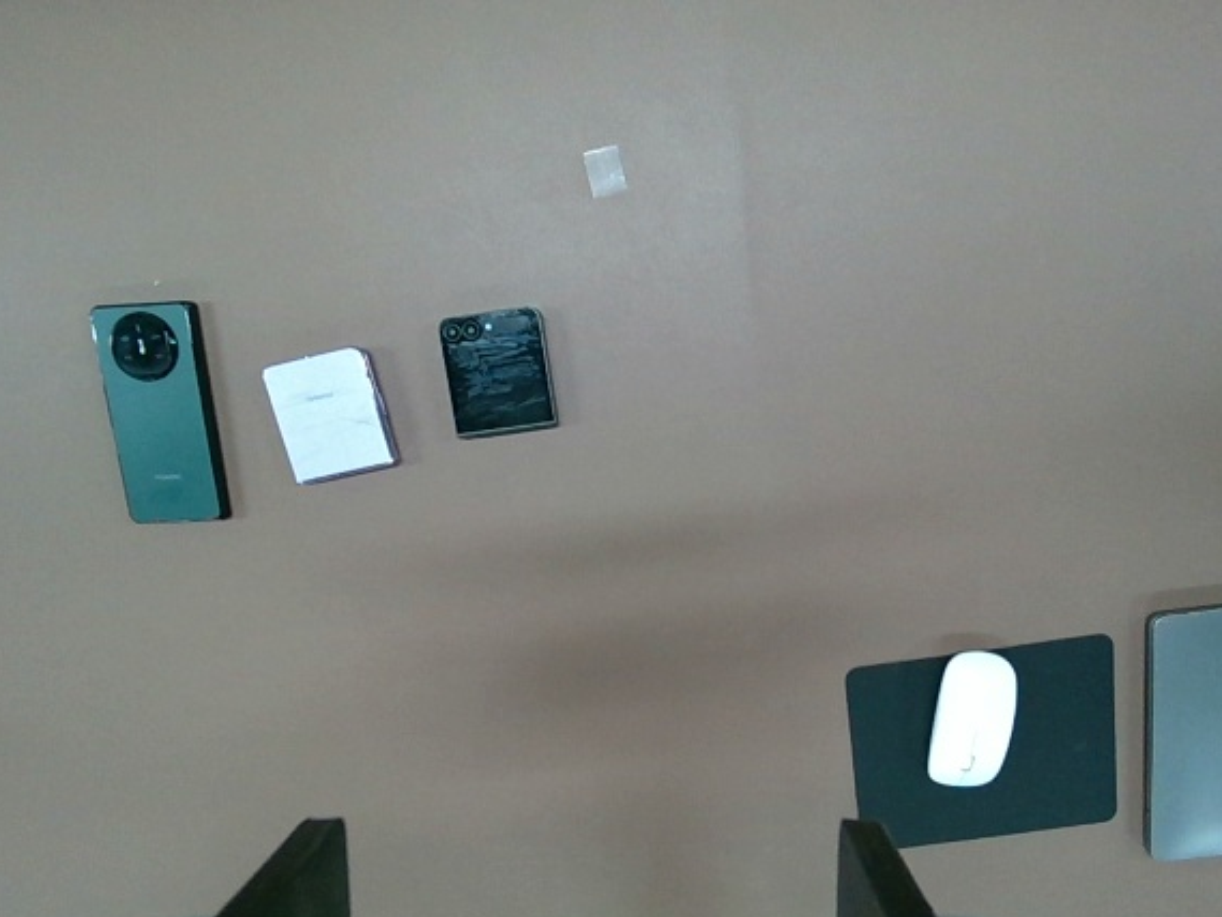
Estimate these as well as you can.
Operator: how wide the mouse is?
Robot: 6.0 cm
